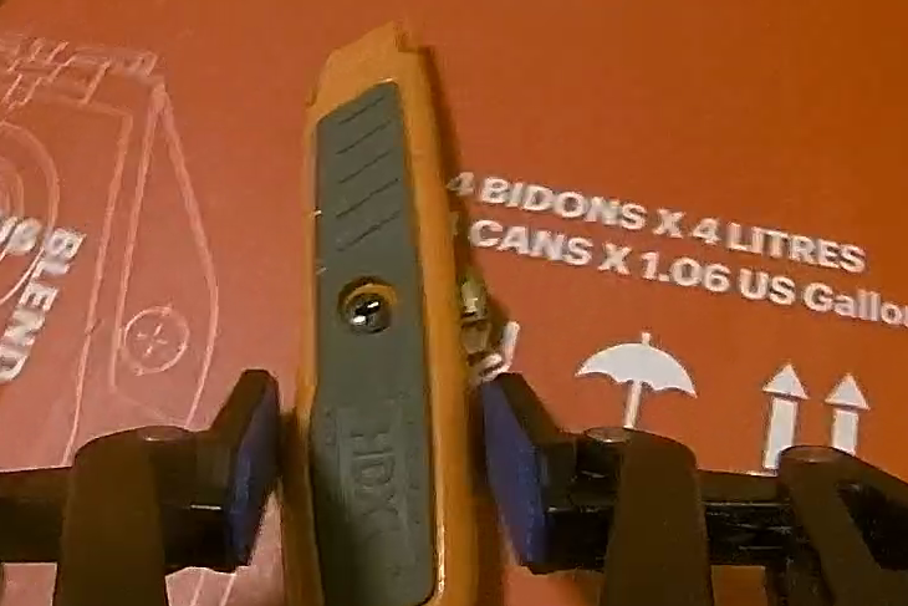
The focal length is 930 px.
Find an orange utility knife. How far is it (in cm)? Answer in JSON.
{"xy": [379, 448], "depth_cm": 13.2}
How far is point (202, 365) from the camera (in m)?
0.186
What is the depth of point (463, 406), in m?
0.136
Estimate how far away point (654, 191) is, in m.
0.197
